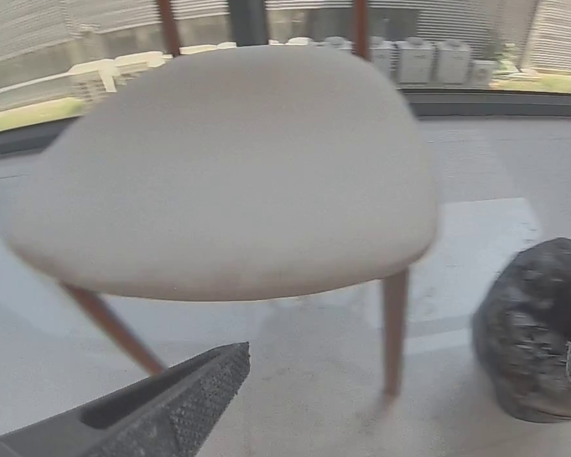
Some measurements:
Input: Between the spot at pixel (532, 45) and the spot at pixel (264, 136), what's closest to the camera?
Output: The spot at pixel (264, 136), it seems.
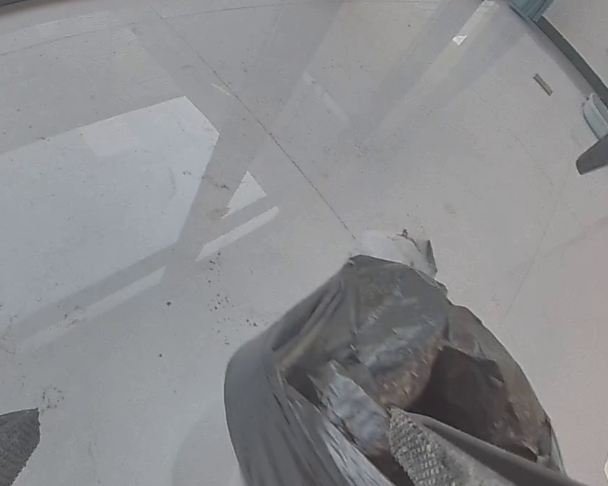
Input: Between the spot at pixel (227, 245) and the spot at pixel (238, 76), what's closest to the camera?
Output: The spot at pixel (227, 245), it seems.
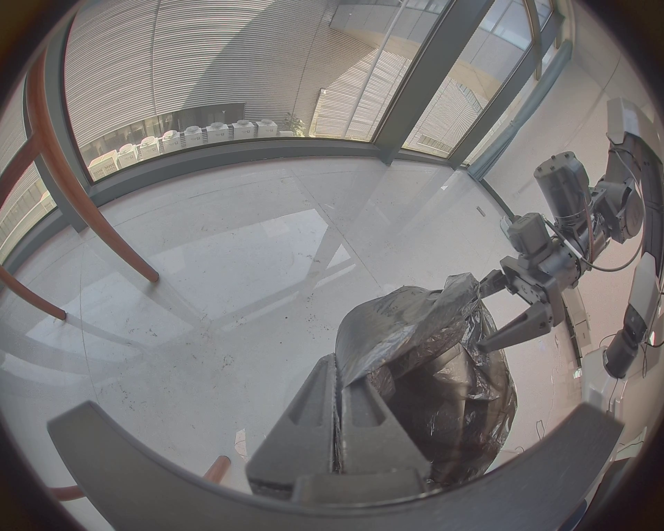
Input: Between the spot at pixel (332, 279) and the spot at pixel (427, 243), what's closest to the camera?
Output: The spot at pixel (332, 279), it seems.
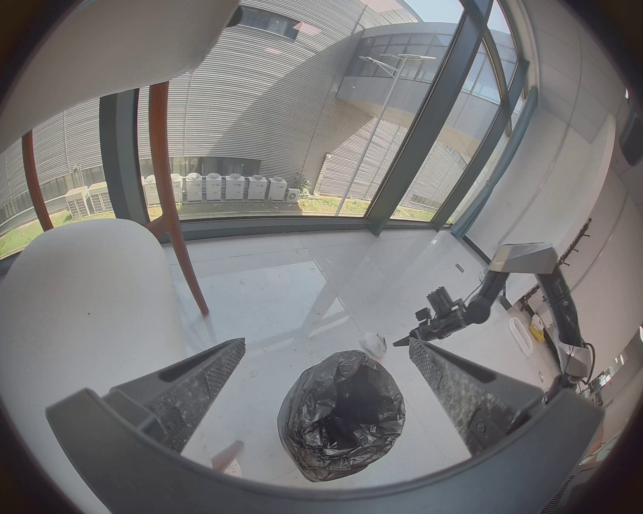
Input: Between the spot at pixel (261, 113) and the spot at pixel (183, 259), what's closest to the camera?
Output: The spot at pixel (183, 259), it seems.
